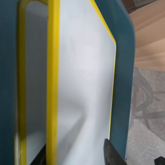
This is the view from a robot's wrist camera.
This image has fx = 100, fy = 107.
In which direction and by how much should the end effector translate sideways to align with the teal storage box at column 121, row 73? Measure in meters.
I need to move sideways to line up with the teal storage box at column 121, row 73, and the move is 0.104m right.
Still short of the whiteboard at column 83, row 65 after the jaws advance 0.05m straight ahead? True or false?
false
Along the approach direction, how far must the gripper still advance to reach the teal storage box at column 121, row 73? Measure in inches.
The fingertips would come level with the teal storage box at column 121, row 73 after a forward move of 6.8in.
